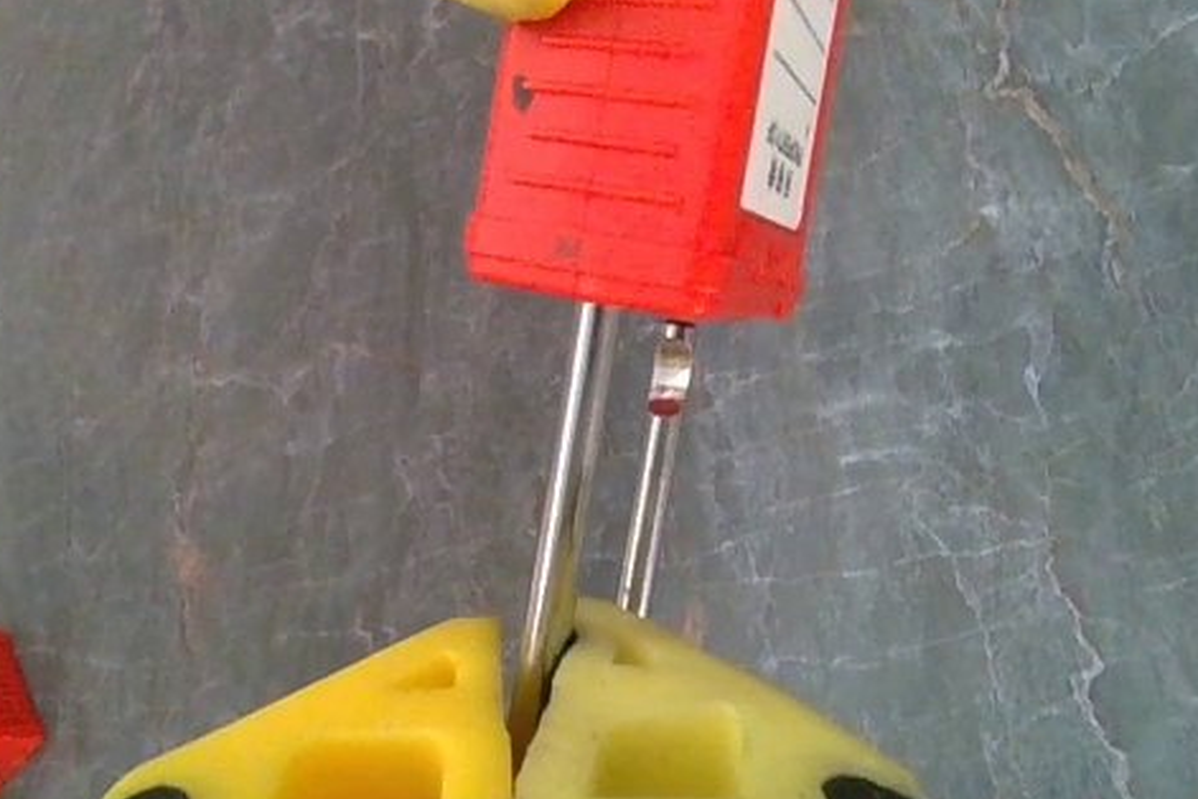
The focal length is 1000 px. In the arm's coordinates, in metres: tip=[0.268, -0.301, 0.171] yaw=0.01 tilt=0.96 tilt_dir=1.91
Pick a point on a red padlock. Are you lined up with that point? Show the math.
Red padlock: pixel (647, 115)
Where the gripper would land if lowered vertically: (839, 719)
Error right in the picture ≈ 0.024 m, ignoring height (the point only appears left of the landing spot because of the viewpoint)
Error up in the picture ≈ 0.035 m
Picture right, in the arm's axes = (cos(yaw), sin(yaw)) = (cos(0.01), sin(0.01)) = (1.000, 0.010)
Picture up, in the arm's axes = (-sin(yaw), cos(yaw)) = (-0.010, 1.000)
Move = error right × picture right + error up × picture up = 0.024 × (1.000, 0.010) + 0.035 × (-0.010, 1.000) = (0.024, 0.035) m
New position = tip + move = (0.268, -0.301) + (0.024, 0.035) = (0.292, -0.266) m
Length of the move = √(0.024² + 0.035²) = 0.042 m
Lined up (within 0.02 m)? 0.042 ≥ 0.02, so no
